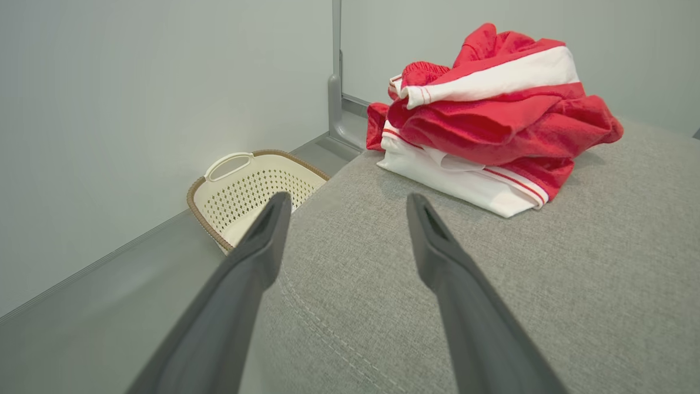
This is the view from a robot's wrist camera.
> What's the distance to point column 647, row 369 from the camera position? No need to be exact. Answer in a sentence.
It's roughly 16 centimeters from the lens.
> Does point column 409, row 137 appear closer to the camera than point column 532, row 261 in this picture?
No.
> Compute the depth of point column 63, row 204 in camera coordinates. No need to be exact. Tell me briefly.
About 41 centimeters.
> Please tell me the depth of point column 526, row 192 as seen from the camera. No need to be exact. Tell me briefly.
Roughly 24 centimeters from the viewpoint.
